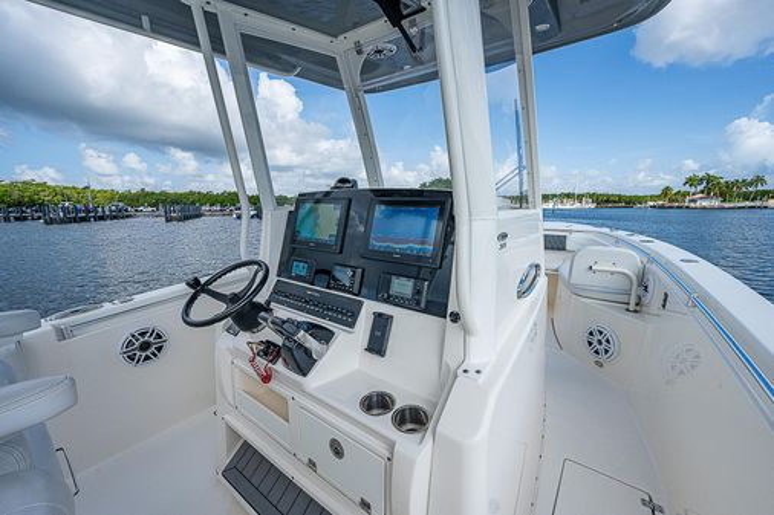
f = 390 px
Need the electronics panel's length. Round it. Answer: 0.7 m
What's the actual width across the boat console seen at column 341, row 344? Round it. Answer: 1.0 m
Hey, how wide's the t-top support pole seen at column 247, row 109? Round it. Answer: 0.1 m
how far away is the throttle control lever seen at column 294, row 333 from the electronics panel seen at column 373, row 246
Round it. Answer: 0.5 m
